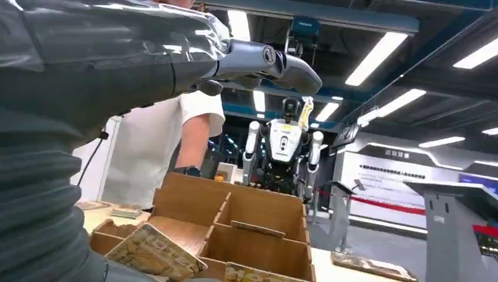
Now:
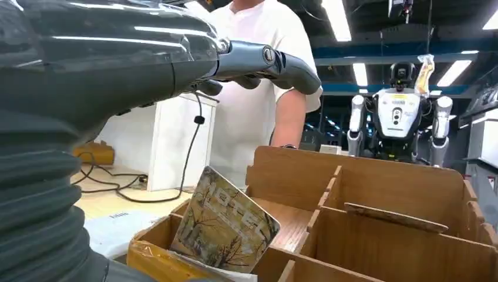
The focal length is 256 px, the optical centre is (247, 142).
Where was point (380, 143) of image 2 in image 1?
[269, 164]
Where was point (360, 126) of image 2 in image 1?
[254, 149]
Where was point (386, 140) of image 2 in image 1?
[274, 162]
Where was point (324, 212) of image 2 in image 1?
[216, 227]
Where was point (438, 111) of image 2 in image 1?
[313, 143]
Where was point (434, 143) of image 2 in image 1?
[309, 168]
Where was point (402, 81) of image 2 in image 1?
[290, 114]
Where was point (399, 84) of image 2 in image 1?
[287, 117]
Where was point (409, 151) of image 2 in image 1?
[291, 173]
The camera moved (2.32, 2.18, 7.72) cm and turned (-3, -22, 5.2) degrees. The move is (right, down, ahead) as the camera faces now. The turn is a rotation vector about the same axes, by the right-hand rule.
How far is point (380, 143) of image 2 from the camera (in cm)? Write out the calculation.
In image 1: (269, 164)
Lens distortion: small
Corrected for the turn = (269, 164) rotated by (3, 22, -5.2) degrees = (378, 145)
Disparity in x = 378 - 380 = -2 px, too small to triangulate
Estimated depth ≈ 194.6 cm
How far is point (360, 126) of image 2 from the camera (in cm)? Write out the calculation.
In image 1: (254, 149)
Lens distortion: small
Corrected for the turn = (254, 149) rotated by (3, 22, -5.2) degrees = (359, 130)
Disparity in y = 130 - 126 = 4 px, too small to triangulate
Estimated depth ≈ 200.9 cm
